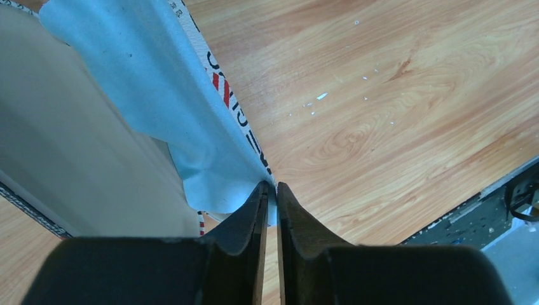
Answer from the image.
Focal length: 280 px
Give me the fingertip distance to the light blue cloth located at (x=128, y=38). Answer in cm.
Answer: 10 centimetres
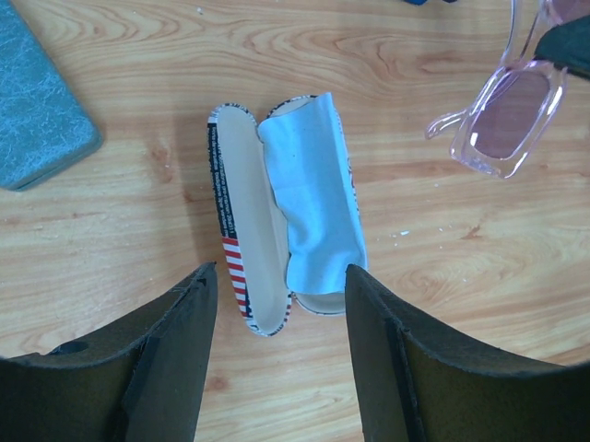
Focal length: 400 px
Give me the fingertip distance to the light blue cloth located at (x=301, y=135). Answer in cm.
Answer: 16 centimetres
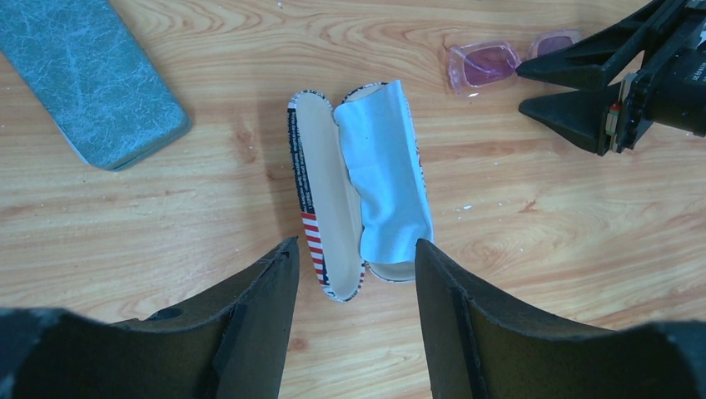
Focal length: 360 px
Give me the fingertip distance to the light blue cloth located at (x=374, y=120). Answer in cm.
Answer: 16 centimetres
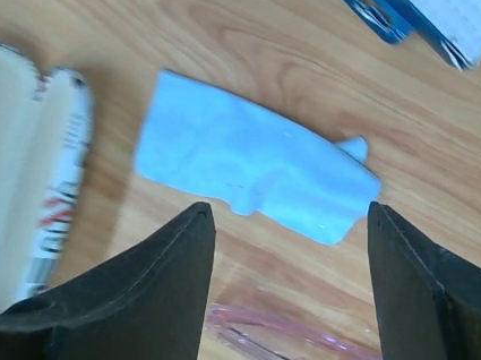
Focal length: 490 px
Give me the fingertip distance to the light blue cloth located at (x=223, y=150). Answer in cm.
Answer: 13 centimetres
